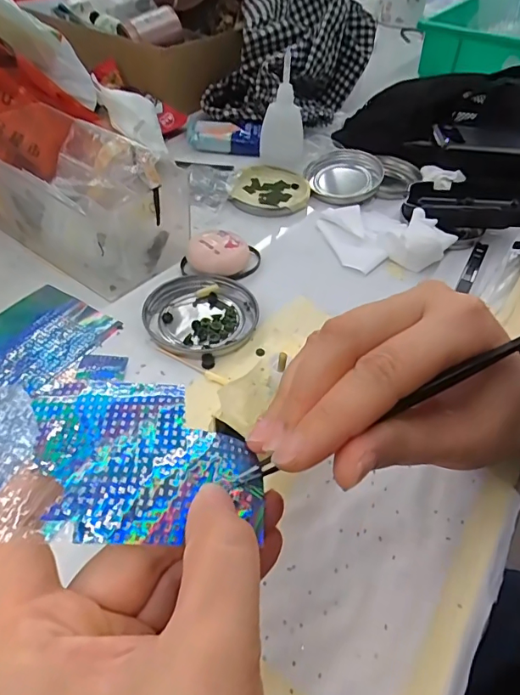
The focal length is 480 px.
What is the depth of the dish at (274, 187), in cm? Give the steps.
Opposite edges: (232, 184), (309, 200)
Actual span: about 7.6 cm
Span in the image = sqrt((309 - 232)^2 + (200 - 184)^2) = 79 px
Depth = focal length * actual span / span in the image = 480 * 7.6 / 79 = 46.2 cm
